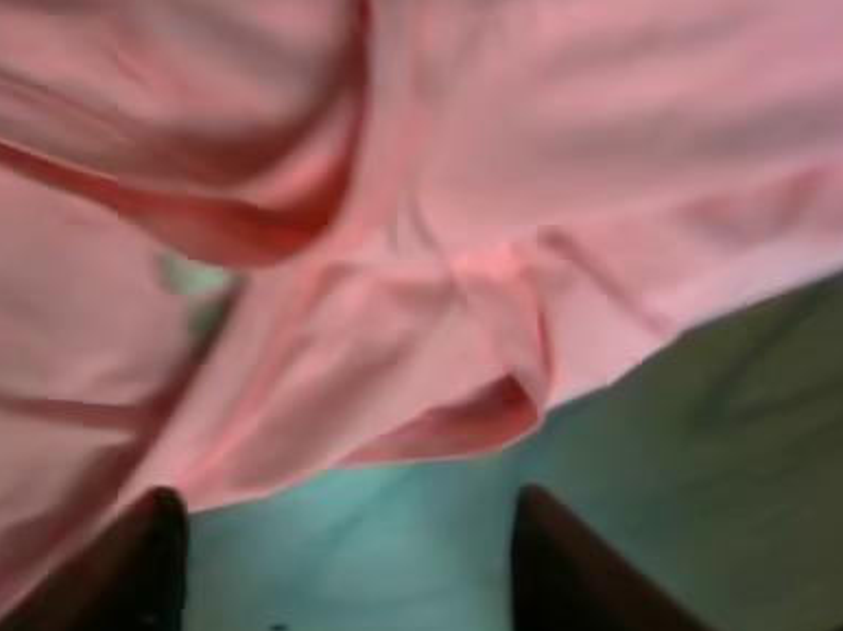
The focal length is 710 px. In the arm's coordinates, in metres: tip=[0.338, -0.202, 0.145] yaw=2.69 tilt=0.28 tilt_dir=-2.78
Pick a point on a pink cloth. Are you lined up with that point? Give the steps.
Pink cloth: pixel (538, 112)
Going straight down, the gripper lands at: (242, 258)
Gap right in the image ≈ 0.105 m
Gap up in the image ≈ 0.049 m
Image right, in the arm's axes = (cos(yaw), sin(yaw)) = (cos(2.69), sin(2.69)) = (-0.900, 0.436)
Image up, in the arm's axes = (-sin(yaw), cos(yaw)) = (-0.436, -0.900)
Move = gap right × image right + gap up × image up = 0.105 × (-0.900, 0.436) + 0.049 × (-0.436, -0.900) = (-0.116, 0.002) m
New position = tip + move = (0.338, -0.202) + (-0.116, 0.002) = (0.222, -0.200) m
Length of the move = √((-0.116)² + 0.002²) = 0.116 m
Lined up (within 0.02 m)? 0.116 ≥ 0.02, so no
